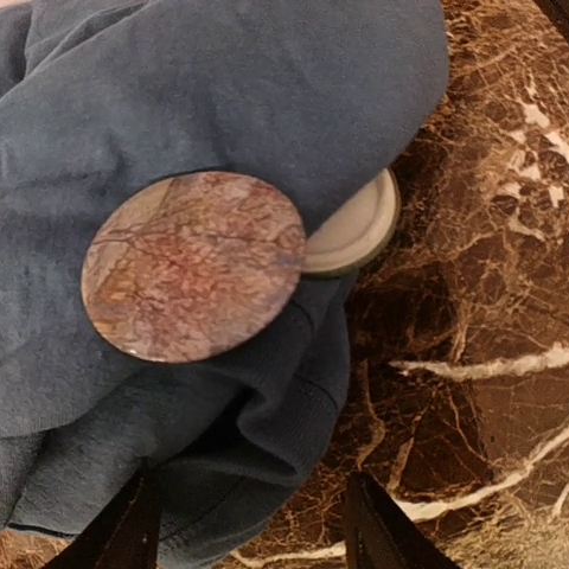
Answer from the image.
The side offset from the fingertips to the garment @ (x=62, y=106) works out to 5.0 centimeters left.
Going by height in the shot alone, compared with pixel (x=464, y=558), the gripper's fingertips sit higher.
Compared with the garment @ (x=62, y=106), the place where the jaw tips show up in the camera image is lower.
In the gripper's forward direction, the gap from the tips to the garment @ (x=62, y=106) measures 4.1 centimeters.
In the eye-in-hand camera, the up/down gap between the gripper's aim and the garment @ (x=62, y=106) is 9.0 centimeters up.
